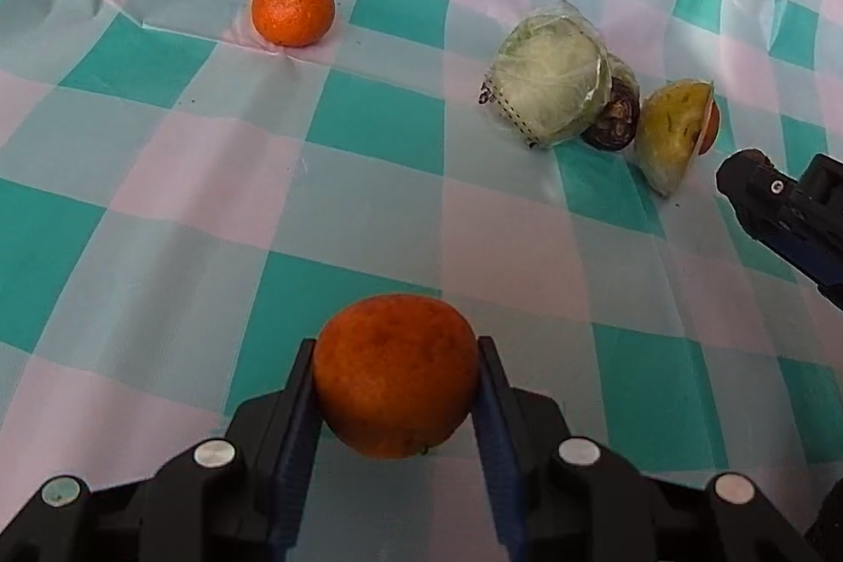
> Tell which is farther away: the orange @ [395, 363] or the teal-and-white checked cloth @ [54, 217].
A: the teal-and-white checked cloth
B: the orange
A: the teal-and-white checked cloth
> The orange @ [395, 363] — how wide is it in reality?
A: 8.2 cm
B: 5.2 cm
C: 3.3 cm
C: 3.3 cm
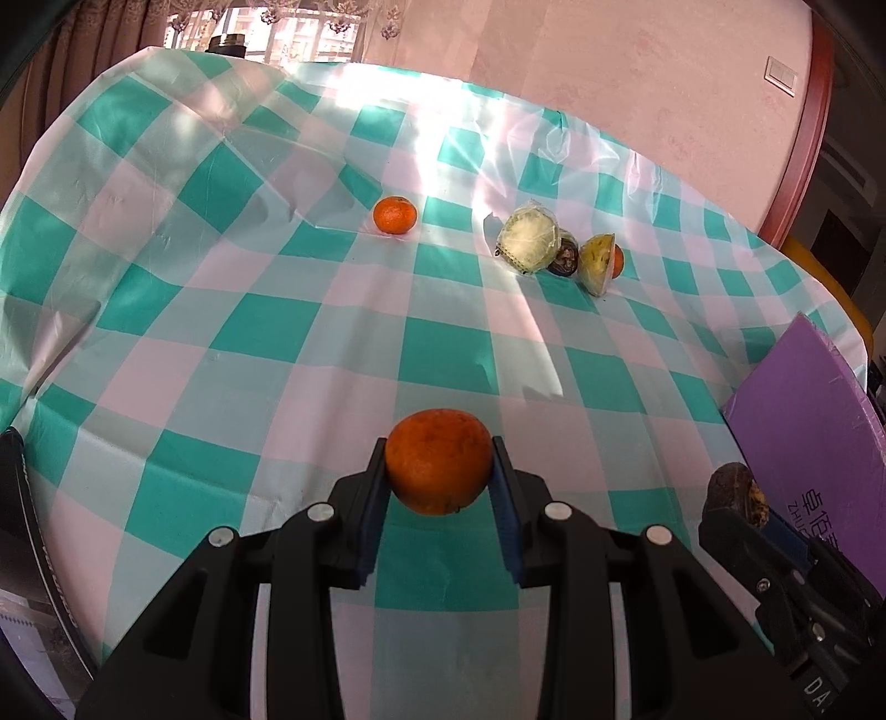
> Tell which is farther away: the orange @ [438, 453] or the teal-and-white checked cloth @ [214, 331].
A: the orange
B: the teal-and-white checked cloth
B: the teal-and-white checked cloth
